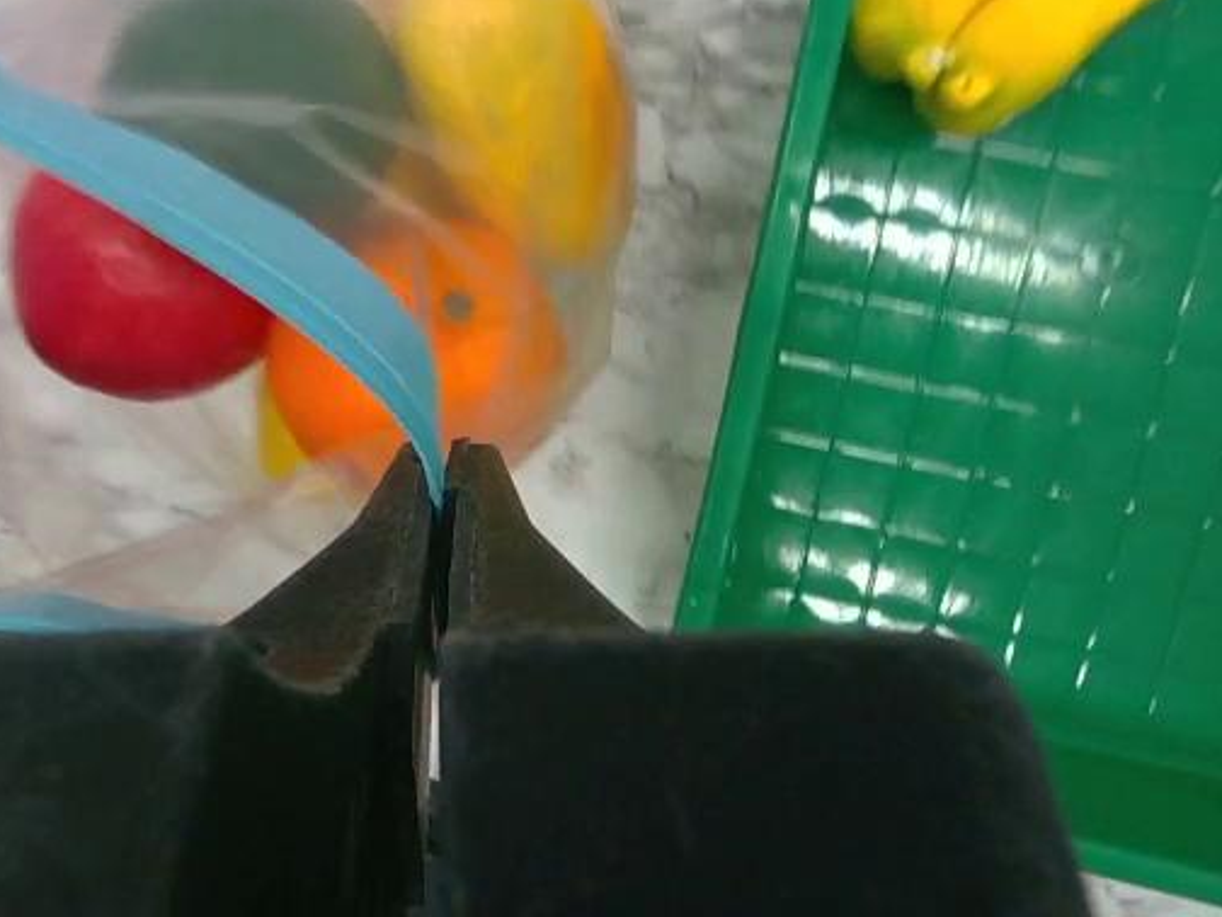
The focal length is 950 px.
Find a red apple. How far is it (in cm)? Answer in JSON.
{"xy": [127, 316], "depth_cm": 23.4}
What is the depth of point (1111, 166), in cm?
31.7
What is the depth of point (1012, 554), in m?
0.335
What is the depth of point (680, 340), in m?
0.347
